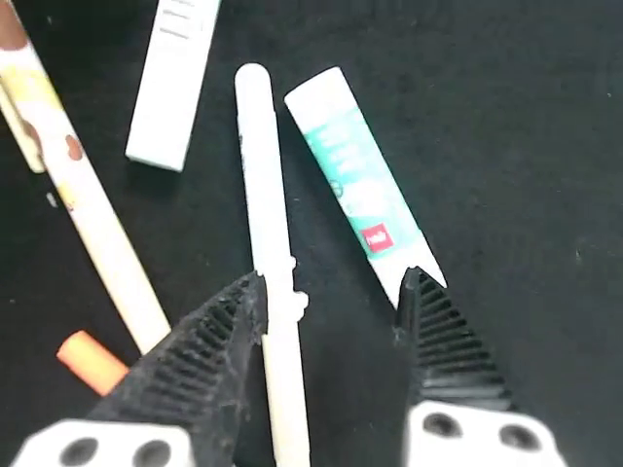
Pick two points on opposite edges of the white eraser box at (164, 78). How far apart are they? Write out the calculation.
Physical size ≈ 1.7 cm
Opposite edges: (143, 73), (200, 86)
Size in pixels = √((200 - 143)² + (86 - 73)²) = 58 px
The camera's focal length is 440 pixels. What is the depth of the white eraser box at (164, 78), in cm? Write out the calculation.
Depth = focal length × physical size / size in pixels = 440 × 1.7 / 58 = 12.9 cm
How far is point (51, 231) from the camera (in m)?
0.138
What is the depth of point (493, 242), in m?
0.177
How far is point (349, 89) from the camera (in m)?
0.158
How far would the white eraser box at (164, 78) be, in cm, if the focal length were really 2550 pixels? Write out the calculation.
Depth = focal length × physical size / size in pixels = 2550 × 1.7 / 58 = 74.7 cm
